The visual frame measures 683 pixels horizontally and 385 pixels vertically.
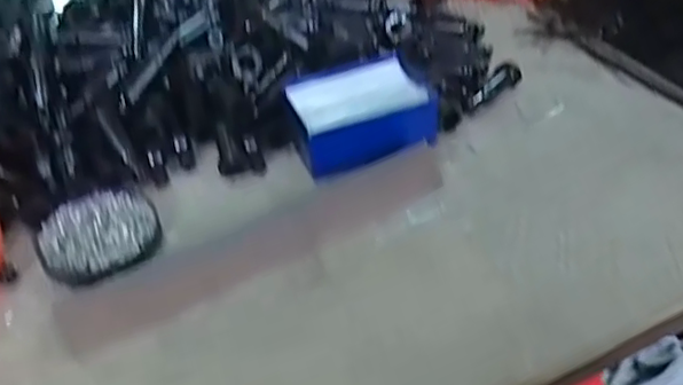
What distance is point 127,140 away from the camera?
547mm

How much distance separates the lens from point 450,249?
0.48 m

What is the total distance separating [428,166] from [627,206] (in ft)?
0.48

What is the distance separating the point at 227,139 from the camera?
1.851 ft

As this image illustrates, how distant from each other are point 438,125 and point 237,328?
24.3 centimetres

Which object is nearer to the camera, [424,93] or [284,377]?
[284,377]

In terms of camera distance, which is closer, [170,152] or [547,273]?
[547,273]

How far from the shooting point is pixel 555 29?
71.6 cm

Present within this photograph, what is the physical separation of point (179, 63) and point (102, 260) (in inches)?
7.79

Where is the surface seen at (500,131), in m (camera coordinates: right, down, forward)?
(0.133, -0.051, 0.582)

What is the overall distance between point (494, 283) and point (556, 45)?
0.34 metres

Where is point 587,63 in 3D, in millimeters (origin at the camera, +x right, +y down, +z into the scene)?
(234, -123, 661)

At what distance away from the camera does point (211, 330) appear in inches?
17.07

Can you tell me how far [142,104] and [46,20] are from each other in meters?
0.17

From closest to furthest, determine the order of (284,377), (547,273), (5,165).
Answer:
(284,377)
(547,273)
(5,165)

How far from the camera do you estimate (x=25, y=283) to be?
47.8 centimetres

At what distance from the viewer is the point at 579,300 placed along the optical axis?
17.33 inches

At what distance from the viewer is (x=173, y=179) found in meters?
0.56

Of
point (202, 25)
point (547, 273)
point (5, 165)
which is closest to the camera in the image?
point (547, 273)

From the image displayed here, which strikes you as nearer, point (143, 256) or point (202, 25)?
point (143, 256)

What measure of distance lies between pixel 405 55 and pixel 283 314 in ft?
1.06

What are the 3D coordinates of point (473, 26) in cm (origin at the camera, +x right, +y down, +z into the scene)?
(13.5, -16.9, 71.1)

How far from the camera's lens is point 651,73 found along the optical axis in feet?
2.08
